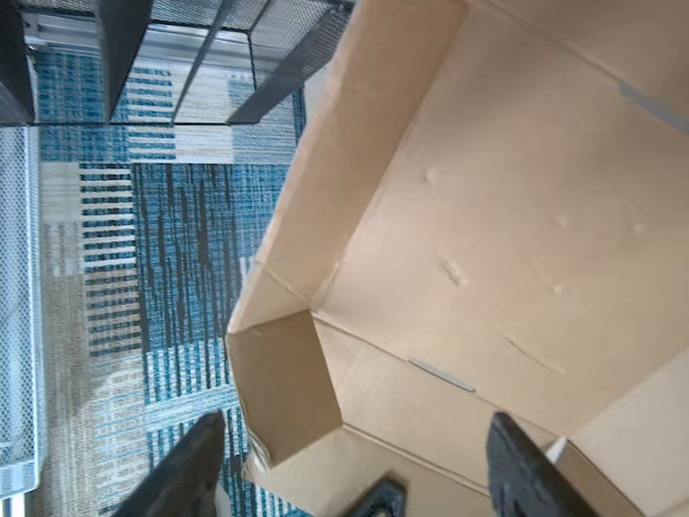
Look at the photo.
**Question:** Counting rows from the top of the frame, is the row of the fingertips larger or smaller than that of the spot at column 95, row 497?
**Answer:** smaller

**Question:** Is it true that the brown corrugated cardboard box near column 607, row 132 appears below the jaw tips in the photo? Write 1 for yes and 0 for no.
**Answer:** 0

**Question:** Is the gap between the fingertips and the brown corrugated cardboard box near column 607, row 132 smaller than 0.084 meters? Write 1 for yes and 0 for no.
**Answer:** 0

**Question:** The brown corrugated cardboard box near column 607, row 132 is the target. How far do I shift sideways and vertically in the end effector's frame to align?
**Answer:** 0.097 meters to the right, 0.048 meters up

